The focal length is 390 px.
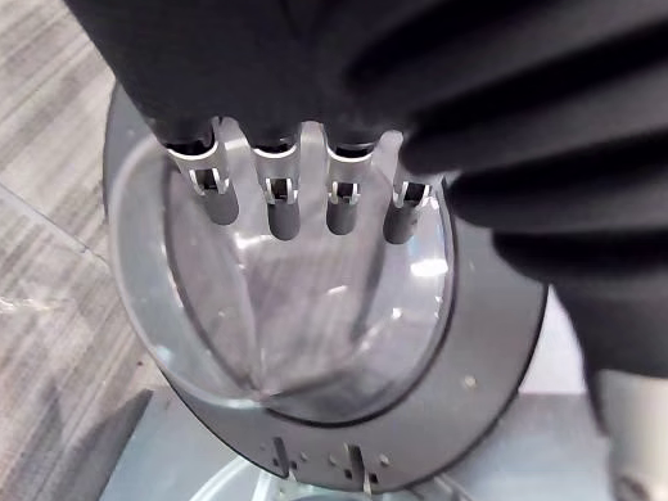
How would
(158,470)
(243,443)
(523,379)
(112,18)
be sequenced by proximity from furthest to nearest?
(158,470), (243,443), (523,379), (112,18)

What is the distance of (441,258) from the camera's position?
245mm

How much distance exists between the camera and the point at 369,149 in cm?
13.5

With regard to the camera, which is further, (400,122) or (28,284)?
(28,284)

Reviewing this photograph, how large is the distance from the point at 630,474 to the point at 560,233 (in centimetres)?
9.3

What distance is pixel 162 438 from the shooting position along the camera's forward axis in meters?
0.54

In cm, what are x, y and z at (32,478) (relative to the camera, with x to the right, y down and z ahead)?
(-37.5, 28.5, 48.2)

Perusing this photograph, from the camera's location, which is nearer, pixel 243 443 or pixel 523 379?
pixel 523 379

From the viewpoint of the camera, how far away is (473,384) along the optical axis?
0.820 feet

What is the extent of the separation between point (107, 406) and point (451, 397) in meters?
0.53

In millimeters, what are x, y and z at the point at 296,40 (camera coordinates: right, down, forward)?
(-6, -35, 68)

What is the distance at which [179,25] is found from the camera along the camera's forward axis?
0.232ft

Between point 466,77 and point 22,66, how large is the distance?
2.367 ft

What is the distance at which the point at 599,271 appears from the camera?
0.07 m

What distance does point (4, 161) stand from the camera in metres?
0.54

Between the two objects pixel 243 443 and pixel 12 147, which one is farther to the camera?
pixel 12 147

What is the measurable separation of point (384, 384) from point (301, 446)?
0.12 meters

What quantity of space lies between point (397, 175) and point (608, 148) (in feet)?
0.39

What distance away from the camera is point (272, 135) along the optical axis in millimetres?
111

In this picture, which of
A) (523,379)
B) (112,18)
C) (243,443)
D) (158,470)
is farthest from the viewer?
(158,470)

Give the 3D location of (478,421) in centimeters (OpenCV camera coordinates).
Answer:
(9.8, 11.7, 25.2)

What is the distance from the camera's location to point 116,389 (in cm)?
58.0

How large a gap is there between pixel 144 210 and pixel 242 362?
0.452 ft
